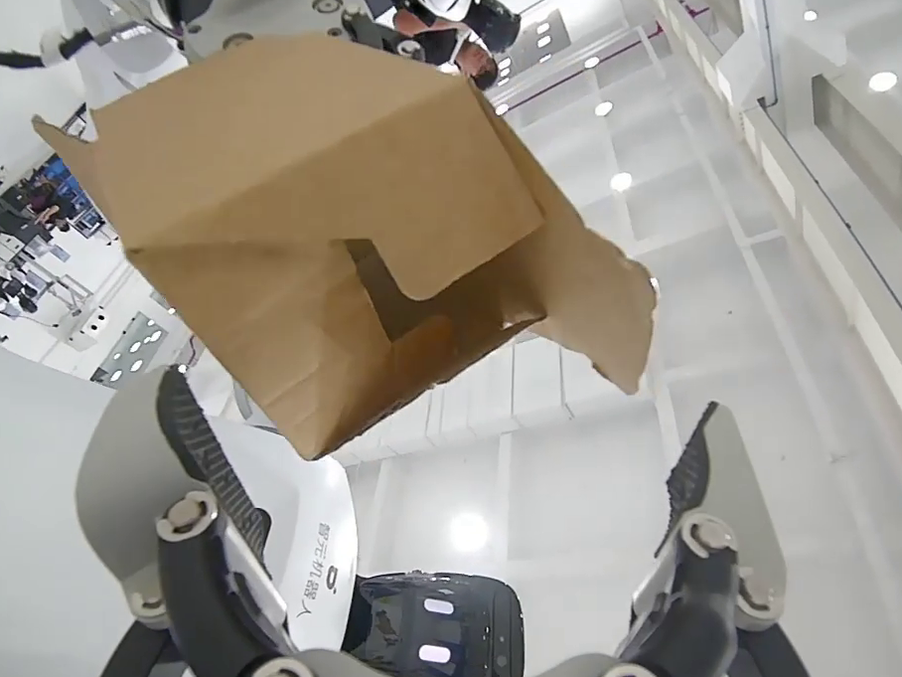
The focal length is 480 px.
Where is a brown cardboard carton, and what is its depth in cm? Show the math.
Position in the image: (337, 214)
Edges: (218, 358), (494, 114)
Apparent size = √((494 − 218)² + (358 − 114)²) = 368 px
Actual size ≈ 8.5 cm
Depth = focal length × actual size ÷ apparent size = 480 × 8.5 ÷ 368 = 11.1 cm
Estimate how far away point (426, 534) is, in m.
5.308
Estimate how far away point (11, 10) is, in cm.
237.7
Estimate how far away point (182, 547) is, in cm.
7.1
